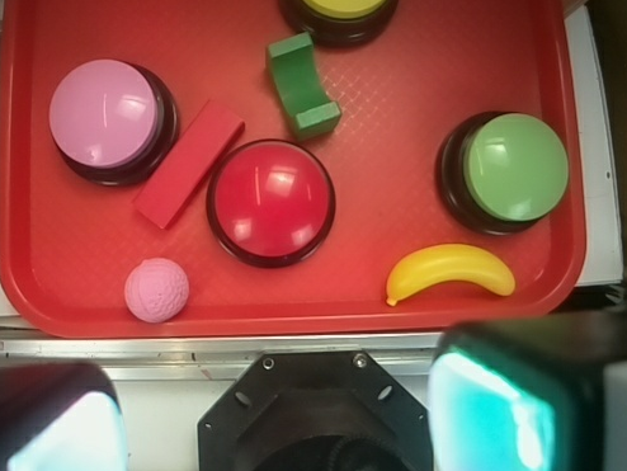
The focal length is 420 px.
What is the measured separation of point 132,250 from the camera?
11.93 inches

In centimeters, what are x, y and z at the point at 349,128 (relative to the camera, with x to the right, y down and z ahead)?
(2.8, -8.0, 31.9)

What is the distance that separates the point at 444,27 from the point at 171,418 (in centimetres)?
36.7

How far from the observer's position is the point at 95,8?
31.1cm

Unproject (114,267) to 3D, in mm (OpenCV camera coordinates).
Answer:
(-148, 24, 302)

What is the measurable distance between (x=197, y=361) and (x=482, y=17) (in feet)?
1.144

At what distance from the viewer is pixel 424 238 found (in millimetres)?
318

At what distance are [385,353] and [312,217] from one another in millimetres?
113

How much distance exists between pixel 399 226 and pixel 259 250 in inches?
4.21

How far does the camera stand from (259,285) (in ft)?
1.009

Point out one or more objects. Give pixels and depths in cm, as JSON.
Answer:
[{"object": "tray", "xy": [27, 297], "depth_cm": 28.7}, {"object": "banana", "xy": [449, 272], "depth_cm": 29.4}, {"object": "pink ball", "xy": [156, 290], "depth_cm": 27.4}, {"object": "green button", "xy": [505, 169], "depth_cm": 28.6}, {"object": "red bar", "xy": [189, 164], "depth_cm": 29.7}, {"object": "red button", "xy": [270, 199], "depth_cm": 28.1}]

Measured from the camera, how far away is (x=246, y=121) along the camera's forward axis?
1.033 feet

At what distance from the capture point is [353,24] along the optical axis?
30.1 centimetres

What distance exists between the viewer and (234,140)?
307 mm

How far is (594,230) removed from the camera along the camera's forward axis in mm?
335
